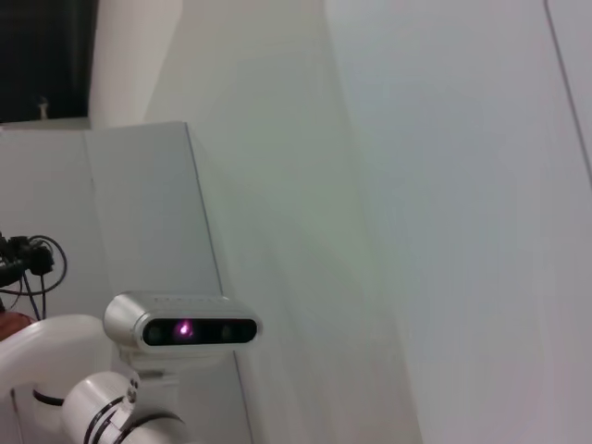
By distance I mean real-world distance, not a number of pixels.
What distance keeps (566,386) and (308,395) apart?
0.641m

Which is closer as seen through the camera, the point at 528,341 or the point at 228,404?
the point at 528,341

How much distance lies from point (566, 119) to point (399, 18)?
0.259 metres

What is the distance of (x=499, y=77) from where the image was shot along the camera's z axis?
1.761 feet

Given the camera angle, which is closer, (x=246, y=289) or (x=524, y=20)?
(x=524, y=20)

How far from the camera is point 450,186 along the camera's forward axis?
61.8 centimetres

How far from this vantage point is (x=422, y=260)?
682mm

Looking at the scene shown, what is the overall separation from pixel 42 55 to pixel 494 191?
135.77 inches

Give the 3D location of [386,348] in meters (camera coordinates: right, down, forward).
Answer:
(0.124, 0.183, 0.826)

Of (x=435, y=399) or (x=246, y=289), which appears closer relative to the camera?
(x=435, y=399)

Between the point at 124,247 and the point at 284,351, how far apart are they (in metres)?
0.510

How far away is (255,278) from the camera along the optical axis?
4.102 ft

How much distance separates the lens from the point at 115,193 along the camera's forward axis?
1.414 m

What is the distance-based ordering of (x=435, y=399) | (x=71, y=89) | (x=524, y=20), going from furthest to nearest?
(x=71, y=89)
(x=435, y=399)
(x=524, y=20)

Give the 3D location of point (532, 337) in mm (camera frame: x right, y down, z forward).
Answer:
(226, 111, 554)

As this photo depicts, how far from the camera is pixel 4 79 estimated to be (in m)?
3.306

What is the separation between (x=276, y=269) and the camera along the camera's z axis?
1.145m

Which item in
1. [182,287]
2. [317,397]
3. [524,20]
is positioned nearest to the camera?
[524,20]

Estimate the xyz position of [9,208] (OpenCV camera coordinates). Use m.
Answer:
(-0.680, -0.036, 1.314)

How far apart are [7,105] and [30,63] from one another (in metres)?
0.284

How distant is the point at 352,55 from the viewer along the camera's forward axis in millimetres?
754

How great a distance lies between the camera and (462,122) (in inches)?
23.06

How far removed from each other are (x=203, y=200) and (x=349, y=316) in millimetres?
727
